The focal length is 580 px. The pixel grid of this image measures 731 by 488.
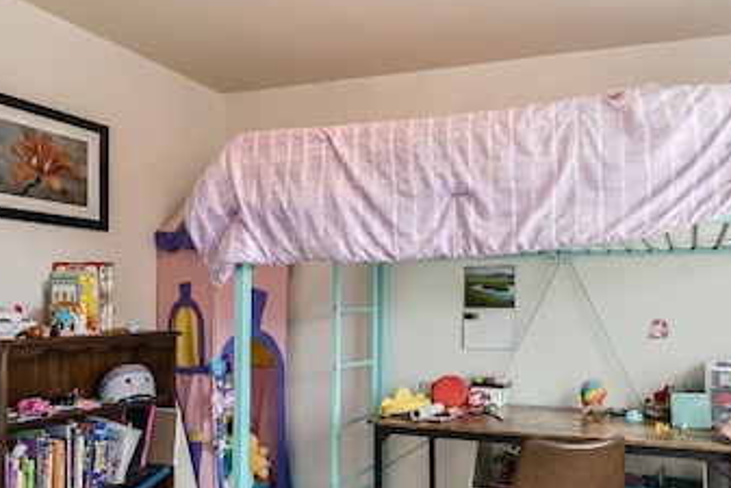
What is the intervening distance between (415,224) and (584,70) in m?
1.57

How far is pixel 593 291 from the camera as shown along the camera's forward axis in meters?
2.78

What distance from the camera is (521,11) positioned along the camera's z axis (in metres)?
2.58

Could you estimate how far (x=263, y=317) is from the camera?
11.2ft

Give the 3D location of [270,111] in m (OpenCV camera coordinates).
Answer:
(-0.53, -0.79, 3.84)

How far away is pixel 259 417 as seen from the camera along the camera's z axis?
3535 mm

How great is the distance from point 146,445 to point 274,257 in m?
1.41

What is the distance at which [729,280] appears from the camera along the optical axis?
2488 mm

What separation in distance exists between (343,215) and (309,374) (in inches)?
64.8

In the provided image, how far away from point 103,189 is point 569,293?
2417mm

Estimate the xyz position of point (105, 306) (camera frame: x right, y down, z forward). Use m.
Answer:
(-1.19, 0.32, 3.06)

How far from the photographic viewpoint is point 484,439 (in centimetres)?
235

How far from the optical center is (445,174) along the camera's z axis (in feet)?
6.29

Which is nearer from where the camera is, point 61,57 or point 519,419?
point 519,419

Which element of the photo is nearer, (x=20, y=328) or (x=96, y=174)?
(x=20, y=328)

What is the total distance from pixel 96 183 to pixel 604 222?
101 inches

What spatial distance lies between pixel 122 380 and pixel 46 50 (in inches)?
61.0

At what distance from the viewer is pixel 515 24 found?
8.86 ft

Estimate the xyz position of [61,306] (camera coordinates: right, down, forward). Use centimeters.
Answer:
(-131, 31, 292)

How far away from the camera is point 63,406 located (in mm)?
2800

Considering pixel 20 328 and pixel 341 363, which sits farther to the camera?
pixel 341 363
